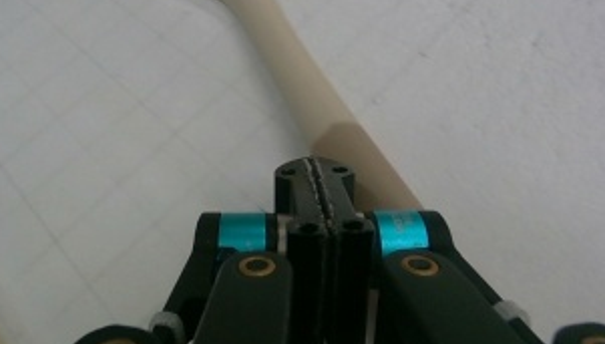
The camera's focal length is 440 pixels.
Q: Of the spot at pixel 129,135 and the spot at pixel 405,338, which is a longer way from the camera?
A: The spot at pixel 129,135
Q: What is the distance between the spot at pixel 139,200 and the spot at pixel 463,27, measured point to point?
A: 0.115 meters
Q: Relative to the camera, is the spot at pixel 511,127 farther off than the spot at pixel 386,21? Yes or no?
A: No
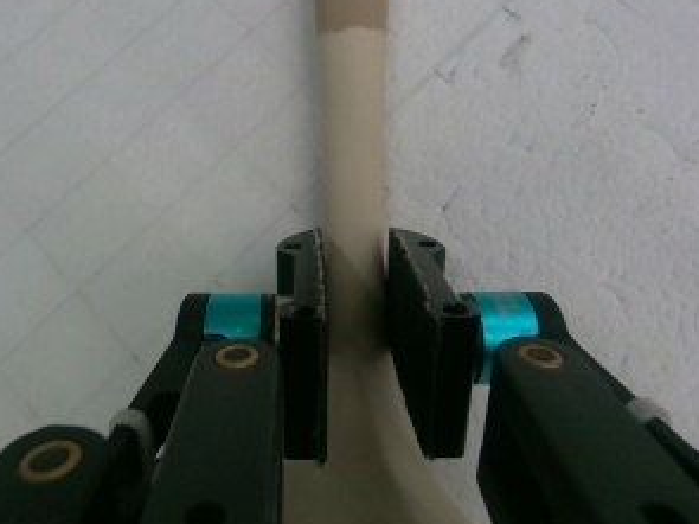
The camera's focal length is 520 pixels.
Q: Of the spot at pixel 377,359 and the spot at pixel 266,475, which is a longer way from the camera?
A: The spot at pixel 377,359
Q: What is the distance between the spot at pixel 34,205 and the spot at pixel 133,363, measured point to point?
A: 0.045 meters
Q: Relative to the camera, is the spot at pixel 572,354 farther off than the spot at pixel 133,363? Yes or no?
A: No
